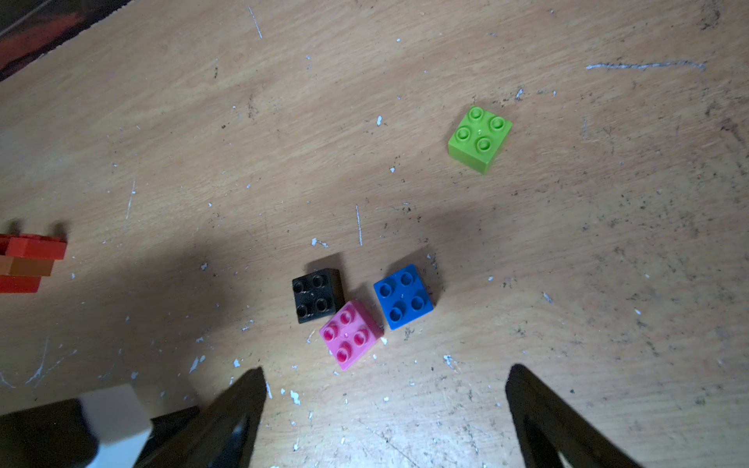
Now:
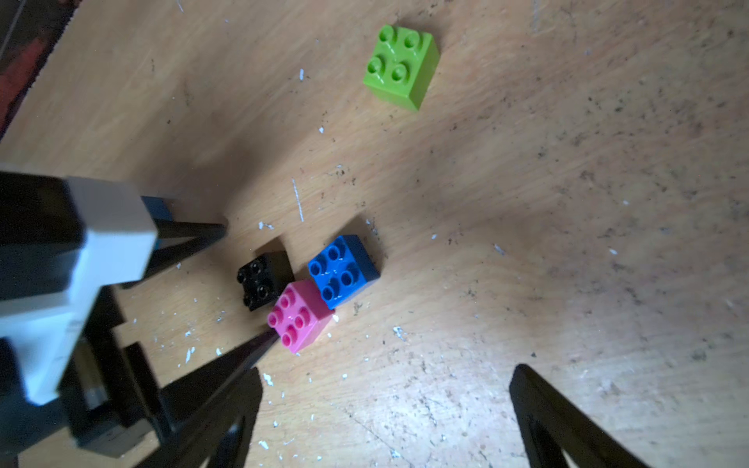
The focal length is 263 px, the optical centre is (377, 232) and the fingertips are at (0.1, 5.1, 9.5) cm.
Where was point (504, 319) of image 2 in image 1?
[548, 358]
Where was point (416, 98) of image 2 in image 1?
[489, 165]
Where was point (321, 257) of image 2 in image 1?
[391, 281]
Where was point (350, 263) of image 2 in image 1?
[418, 290]
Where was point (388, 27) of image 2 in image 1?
[478, 108]
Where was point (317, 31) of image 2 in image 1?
[399, 91]
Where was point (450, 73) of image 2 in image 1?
[515, 152]
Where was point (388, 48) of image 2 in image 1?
[475, 124]
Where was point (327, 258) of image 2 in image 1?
[398, 282]
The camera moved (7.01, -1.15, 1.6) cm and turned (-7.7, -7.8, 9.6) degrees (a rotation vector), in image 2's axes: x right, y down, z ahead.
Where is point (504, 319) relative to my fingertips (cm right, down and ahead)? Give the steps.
Same point in image 1: (548, 358)
Lens distortion: small
With the camera's turn undone = (548, 358) rotated by (7.7, 7.8, -9.6) degrees = (611, 294)
Parallax in x = 611 - 504 = 107 px
Pixels from centre = 611 - 377 = 234 px
Depth = (focal length * move right - pixels from centre * move ahead) / parallax = (263 * 7.01 - 234 * 1.6) / 107 = (1843.63 - 374.4) / 107 = 1469.23 / 107 = 13.7 cm
Right of the camera ~ 6.6 cm
Down from the camera ~ 4.3 cm
From the fingertips = (right, down, depth) - fingertips = (6.6, 4.3, 13.7) - (0.1, 5.1, 9.5) = (6.5, -0.8, 4.2) cm
Between the fingers? no
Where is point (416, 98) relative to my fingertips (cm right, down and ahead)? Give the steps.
Same point in image 1: (489, 165)
Lens distortion: small
With the camera's turn undone = (489, 165) rotated by (7.7, 7.8, -9.6) degrees = (523, 96)
Parallax in x = 523 - 416 = 107 px
Pixels from centre = 523 - 377 = 146 px
Depth = (focal length * move right - pixels from centre * move ahead) / parallax = (263 * 7.01 - 146 * 1.6) / 107 = (1843.63 - 233.6) / 107 = 1610.03 / 107 = 15.0 cm
Right of the camera ~ 2.2 cm
Down from the camera ~ -7.1 cm
From the fingertips = (right, down, depth) - fingertips = (2.2, -7.1, 15.0) - (0.1, 5.1, 9.5) = (2.1, -12.2, 5.5) cm
Between the fingers? no
